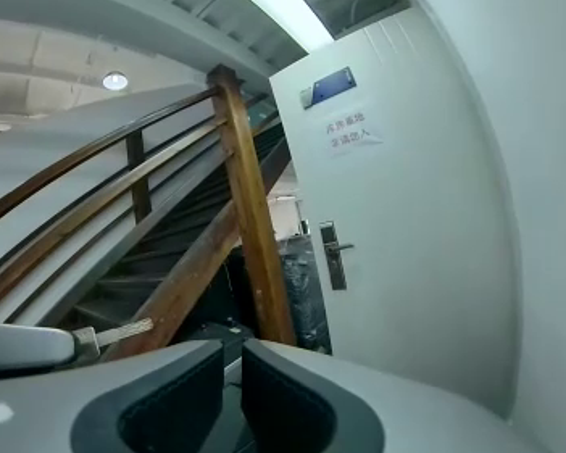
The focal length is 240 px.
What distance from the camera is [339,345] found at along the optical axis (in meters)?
1.200

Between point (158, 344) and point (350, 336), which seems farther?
point (350, 336)

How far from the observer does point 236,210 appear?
1.457m

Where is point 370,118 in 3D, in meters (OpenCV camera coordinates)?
(0.408, -0.487, 1.059)

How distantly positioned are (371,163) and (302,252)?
3.559ft

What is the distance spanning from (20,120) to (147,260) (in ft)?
5.815

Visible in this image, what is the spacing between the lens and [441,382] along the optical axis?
96.1 centimetres

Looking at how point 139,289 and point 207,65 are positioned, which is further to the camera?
point 207,65

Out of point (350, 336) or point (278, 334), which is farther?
point (278, 334)

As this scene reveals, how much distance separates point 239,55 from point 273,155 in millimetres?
838

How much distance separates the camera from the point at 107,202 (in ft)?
2.409

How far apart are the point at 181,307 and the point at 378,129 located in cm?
120.5

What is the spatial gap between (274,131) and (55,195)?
2182 millimetres

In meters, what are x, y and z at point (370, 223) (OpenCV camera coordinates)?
(0.397, -0.015, 1.105)

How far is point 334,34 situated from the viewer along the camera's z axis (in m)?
1.378

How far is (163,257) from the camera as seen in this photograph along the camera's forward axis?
1.393 m

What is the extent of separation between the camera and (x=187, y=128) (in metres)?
2.849

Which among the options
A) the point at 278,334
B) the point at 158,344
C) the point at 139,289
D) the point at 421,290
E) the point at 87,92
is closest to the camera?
the point at 158,344

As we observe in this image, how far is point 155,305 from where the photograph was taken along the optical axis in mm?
914

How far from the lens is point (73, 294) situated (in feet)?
4.691

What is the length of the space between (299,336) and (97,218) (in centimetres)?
208.7

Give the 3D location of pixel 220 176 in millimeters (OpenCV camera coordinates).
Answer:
(-528, -431, 1994)

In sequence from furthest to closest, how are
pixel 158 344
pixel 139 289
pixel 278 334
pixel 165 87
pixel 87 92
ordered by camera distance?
pixel 165 87, pixel 87 92, pixel 278 334, pixel 139 289, pixel 158 344
